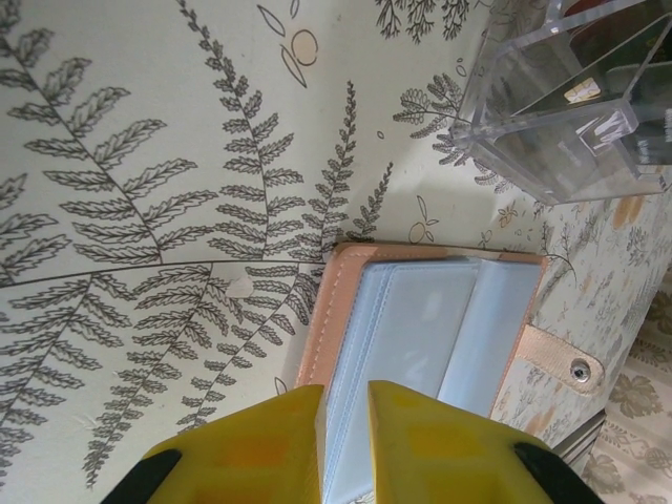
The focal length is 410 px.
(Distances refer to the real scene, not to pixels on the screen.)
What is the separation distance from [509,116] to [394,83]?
43 mm

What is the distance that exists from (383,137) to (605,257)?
29.0cm

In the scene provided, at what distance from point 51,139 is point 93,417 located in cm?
5.8

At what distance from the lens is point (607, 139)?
140mm

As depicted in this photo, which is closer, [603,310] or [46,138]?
[46,138]

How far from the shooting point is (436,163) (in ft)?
0.450

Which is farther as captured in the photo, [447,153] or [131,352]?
[447,153]

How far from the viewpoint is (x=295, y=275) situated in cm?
11.2

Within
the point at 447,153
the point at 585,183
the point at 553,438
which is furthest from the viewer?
the point at 553,438

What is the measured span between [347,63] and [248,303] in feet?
0.213

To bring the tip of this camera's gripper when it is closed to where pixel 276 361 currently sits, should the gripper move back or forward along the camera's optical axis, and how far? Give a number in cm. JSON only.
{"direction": "forward", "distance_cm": 2.5}

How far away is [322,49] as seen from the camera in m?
0.095

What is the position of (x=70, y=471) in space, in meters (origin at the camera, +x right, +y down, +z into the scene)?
(-0.058, 0.048, 0.088)

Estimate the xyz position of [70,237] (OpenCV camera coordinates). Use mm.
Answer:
(-49, -3, 73)

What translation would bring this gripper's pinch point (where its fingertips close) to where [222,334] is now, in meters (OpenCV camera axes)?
(-0.031, -0.014, 0.008)

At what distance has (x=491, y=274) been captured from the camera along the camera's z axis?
0.562 ft

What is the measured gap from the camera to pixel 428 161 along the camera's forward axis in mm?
134

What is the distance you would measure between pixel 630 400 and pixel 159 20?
78.0 centimetres

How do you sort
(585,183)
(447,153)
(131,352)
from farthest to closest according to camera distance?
1. (585,183)
2. (447,153)
3. (131,352)

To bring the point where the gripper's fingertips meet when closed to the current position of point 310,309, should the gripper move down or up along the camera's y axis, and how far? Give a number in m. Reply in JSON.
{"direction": "up", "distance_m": 0.018}

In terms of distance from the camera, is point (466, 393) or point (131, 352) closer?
point (131, 352)

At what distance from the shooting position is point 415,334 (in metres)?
0.144

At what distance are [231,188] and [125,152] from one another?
0.075 ft

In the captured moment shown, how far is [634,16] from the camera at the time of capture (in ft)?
0.359

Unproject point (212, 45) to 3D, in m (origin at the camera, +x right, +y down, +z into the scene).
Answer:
(-0.025, -0.040, 0.079)

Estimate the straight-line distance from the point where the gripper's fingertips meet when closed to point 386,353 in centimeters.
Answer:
4.5

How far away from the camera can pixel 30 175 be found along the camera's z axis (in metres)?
0.067
